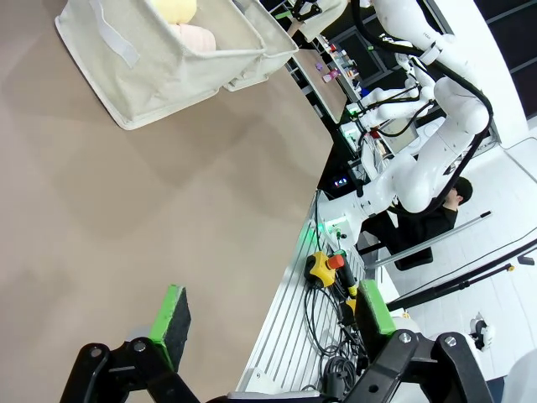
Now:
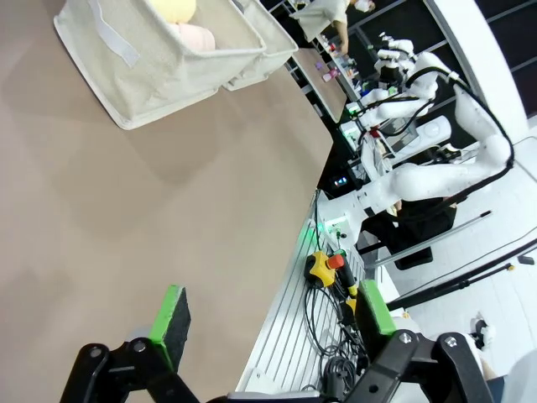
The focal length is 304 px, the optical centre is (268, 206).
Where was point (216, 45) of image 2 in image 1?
[216, 46]
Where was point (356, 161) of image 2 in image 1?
[356, 162]
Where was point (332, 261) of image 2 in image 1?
[332, 261]
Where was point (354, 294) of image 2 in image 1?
[354, 294]
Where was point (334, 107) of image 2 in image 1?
[334, 107]
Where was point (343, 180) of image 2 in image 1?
[343, 180]
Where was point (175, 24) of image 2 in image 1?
[176, 25]
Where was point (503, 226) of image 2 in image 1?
[503, 226]
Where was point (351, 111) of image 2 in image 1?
[351, 111]
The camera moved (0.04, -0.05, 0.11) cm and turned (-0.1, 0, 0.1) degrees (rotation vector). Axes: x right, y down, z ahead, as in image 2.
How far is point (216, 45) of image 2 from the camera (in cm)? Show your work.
Match in image 1: (216, 46)
Lens distortion: too large to triangulate
Depth by eye ≈ 51.6 cm
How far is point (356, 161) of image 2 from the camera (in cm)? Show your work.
Match in image 1: (356, 162)
Lens distortion: small
With the camera's turn undone = (356, 162) rotated by (0.1, 0, -0.1) degrees = (356, 161)
Disparity in x = 356 - 356 = 0 px, too small to triangulate
Depth by eye ≈ 215.5 cm
